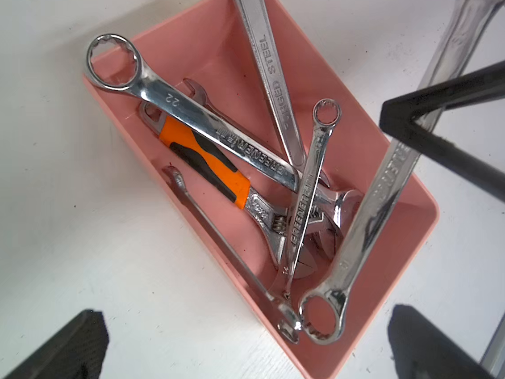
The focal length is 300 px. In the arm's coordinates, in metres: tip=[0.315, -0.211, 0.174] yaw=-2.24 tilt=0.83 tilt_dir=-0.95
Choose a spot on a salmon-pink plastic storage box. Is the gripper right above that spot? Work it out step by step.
Salmon-pink plastic storage box: pixel (368, 315)
Going straight down, the gripper lands at: (193, 283)
Gap right in the image ≈ 0.105 m
Gap up in the image ≈ -0.015 m
Image right, in the arm's axes = (cos(yaw), sin(yaw)) = (cos(-2.24), sin(-2.24)) = (-0.620, -0.784)
Image up, in the arm's axes = (-sin(yaw), cos(yaw)) = (0.784, -0.620)
Move = gap right · image right + gap up · image up = 0.105 · (-0.620, -0.784) + (-0.015) · (0.784, -0.620) = (-0.077, -0.073) m
New position = tip + move = (0.315, -0.211) + (-0.077, -0.073) = (0.238, -0.284) m
Length of the move = √((-0.077)² + (-0.073)²) = 0.106 m
Lined up (within 0.02 m)? 0.106 ≥ 0.02, so no
